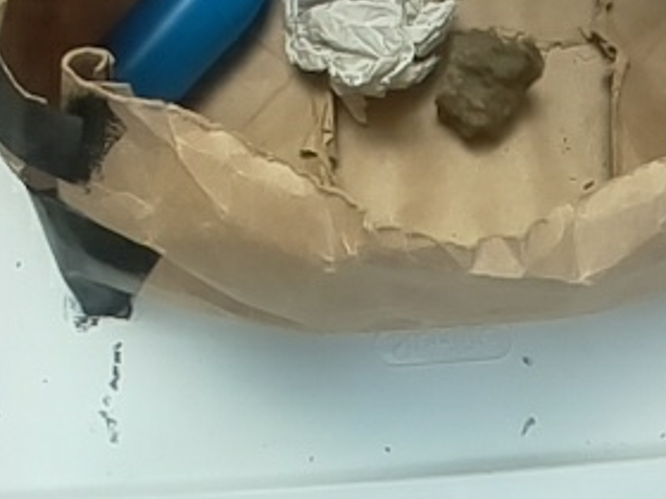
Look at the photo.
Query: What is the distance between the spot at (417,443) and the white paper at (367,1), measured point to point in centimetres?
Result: 15
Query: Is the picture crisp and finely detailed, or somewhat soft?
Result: The picture is somewhat soft, with fine details blurred.
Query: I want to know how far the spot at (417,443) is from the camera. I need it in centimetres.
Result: 28
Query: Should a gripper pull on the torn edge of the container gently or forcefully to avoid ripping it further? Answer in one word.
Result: Gently
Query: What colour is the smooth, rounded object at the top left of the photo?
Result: Bright blue
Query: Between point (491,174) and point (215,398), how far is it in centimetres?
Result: 13
